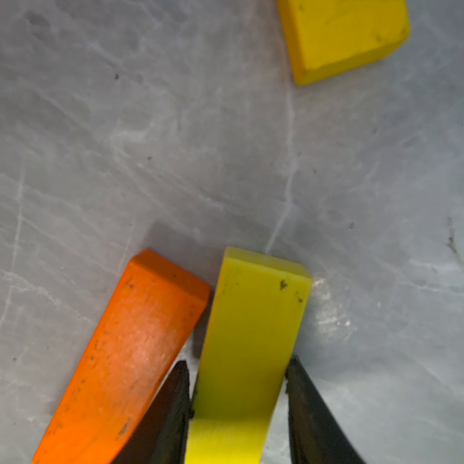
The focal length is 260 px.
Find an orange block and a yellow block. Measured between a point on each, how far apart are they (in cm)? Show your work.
Orange block: pixel (133, 353), depth ≈ 8.9 cm
Yellow block: pixel (254, 330), depth ≈ 8.4 cm
Gap across the image ≈ 4.2 cm
Depth gap = 8.9 - 8.4 = 0.5 cm
Straight-line distance = √(gap across the image² + depth gap²) = √(4.2² + 0.5²) = 4.2 cm
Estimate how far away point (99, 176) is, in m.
0.093
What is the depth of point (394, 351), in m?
0.103
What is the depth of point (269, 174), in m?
0.091
